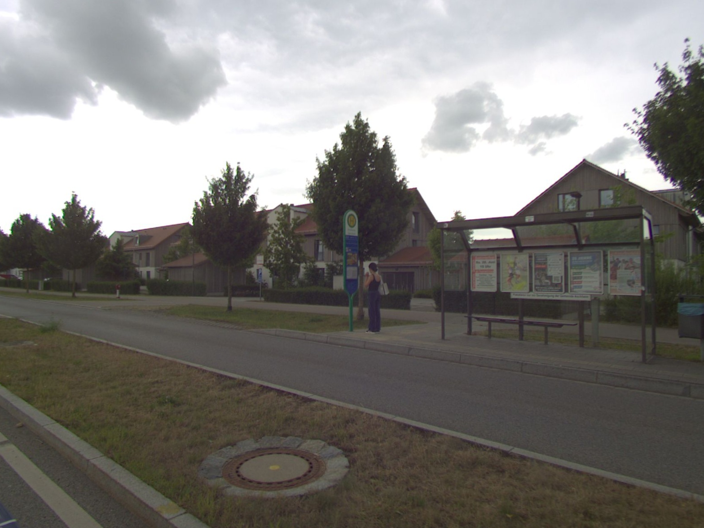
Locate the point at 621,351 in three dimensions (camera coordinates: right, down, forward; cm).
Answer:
(504, 160, 875)

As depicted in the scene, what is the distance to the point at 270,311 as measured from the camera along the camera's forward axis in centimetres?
1950

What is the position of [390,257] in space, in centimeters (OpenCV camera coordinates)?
(125, -21, 1485)

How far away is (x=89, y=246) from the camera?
31063 mm

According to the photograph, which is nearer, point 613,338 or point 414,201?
point 613,338

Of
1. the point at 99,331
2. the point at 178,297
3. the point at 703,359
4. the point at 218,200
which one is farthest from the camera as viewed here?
the point at 178,297

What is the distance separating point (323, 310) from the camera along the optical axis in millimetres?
20077

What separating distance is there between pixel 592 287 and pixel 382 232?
244 inches

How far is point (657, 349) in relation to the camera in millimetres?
8812

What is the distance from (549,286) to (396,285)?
1195 inches

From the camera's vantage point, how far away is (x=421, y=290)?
125ft

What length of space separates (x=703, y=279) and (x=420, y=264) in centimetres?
2479

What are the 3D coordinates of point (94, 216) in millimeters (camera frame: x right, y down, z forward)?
(-19516, -3480, 32725)

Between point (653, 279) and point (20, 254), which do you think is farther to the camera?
point (20, 254)

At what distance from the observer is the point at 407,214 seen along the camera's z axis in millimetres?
14434

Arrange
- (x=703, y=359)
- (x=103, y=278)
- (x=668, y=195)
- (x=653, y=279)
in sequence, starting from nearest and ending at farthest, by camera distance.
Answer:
(x=703, y=359)
(x=653, y=279)
(x=668, y=195)
(x=103, y=278)

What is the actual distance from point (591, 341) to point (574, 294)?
3.38 ft

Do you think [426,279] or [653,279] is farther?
[426,279]

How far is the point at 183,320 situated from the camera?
14698 millimetres

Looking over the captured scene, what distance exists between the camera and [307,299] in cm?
2461

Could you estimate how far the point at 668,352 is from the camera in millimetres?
8878

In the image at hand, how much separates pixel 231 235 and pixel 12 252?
3119 centimetres

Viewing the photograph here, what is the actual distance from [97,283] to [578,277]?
148 ft
